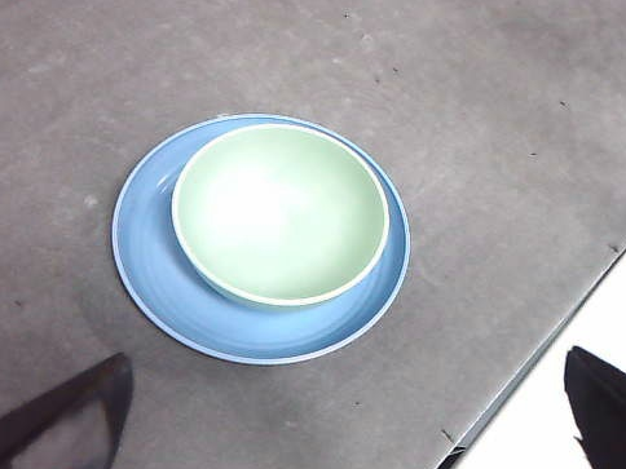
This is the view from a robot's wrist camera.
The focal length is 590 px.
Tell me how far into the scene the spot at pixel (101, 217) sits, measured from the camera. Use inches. 16.6 inches
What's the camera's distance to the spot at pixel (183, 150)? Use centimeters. 44.3 centimeters
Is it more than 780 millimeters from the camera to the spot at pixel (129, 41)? No
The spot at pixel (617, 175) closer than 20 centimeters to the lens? No
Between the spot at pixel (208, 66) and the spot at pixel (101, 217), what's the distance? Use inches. 6.8 inches
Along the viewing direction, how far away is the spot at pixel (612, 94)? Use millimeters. 572 millimeters
